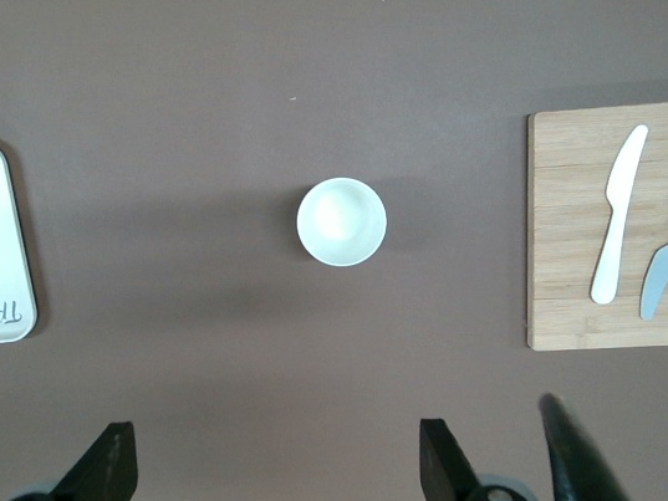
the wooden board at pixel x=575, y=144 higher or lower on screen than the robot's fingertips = higher
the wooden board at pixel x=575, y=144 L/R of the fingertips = right
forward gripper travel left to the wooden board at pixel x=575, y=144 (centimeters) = 30
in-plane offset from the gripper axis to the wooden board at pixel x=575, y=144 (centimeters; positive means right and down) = 27, -13
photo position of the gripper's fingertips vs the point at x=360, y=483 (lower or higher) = higher
